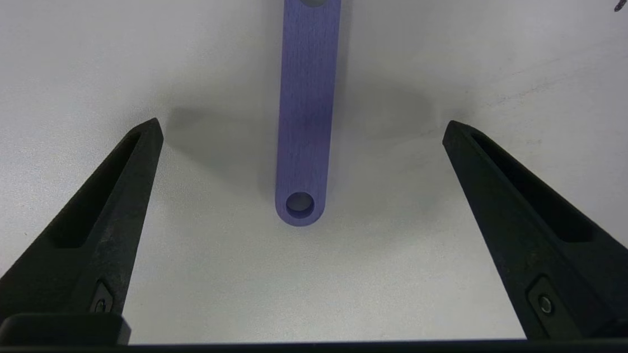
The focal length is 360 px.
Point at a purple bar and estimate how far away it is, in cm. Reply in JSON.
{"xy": [307, 95], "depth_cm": 12.0}
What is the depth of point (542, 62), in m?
0.126
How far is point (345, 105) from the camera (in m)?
0.130
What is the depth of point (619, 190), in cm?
13.6
